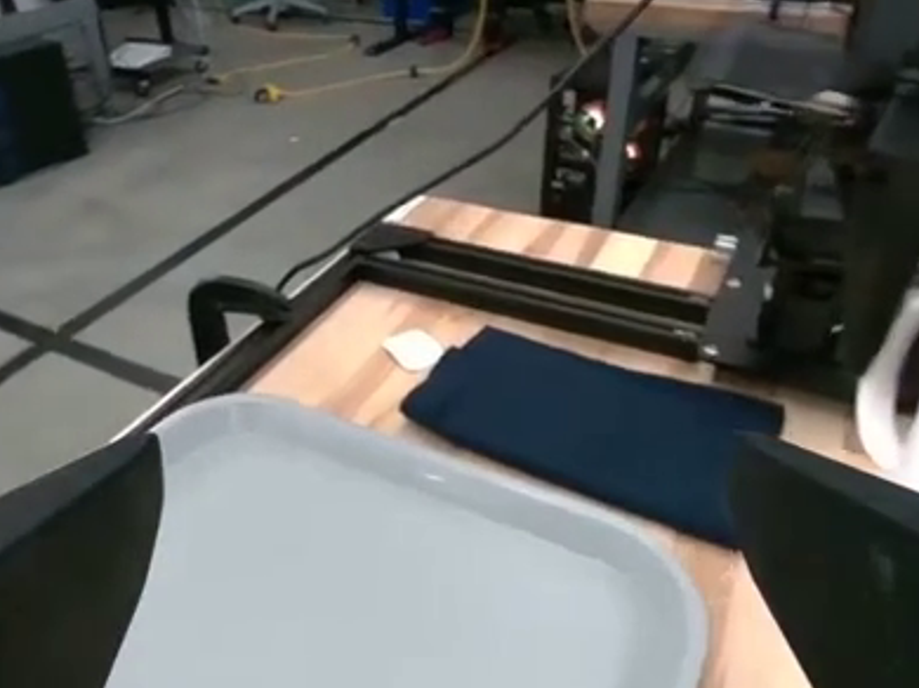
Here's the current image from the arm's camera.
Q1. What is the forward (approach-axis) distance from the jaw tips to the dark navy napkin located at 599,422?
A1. Approximately 367 mm.

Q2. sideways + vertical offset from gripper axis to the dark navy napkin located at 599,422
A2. Shift 137 mm to the right and 175 mm down.

